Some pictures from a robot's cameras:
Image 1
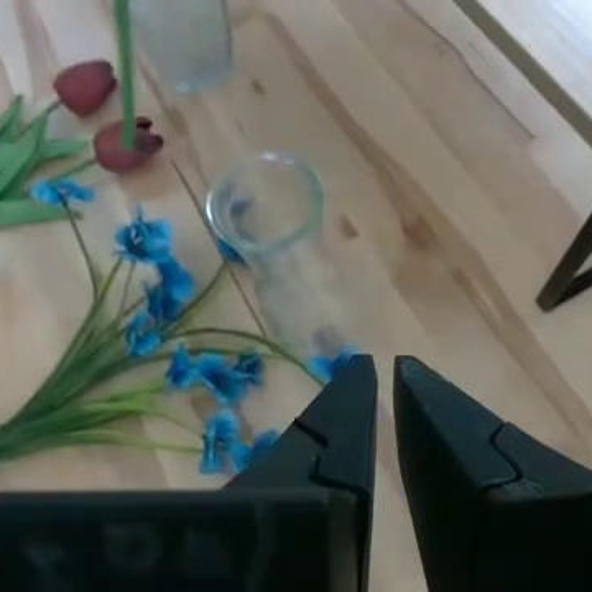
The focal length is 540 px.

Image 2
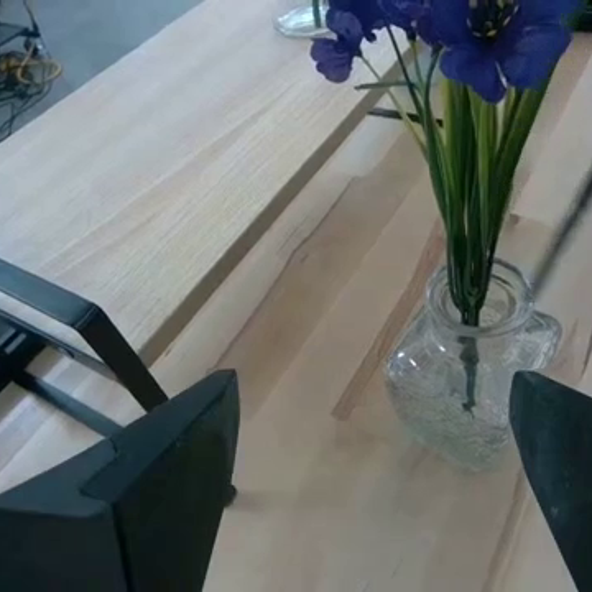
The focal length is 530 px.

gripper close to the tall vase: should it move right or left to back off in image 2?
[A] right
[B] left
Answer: [B] left
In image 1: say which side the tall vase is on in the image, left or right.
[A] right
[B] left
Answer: [B] left
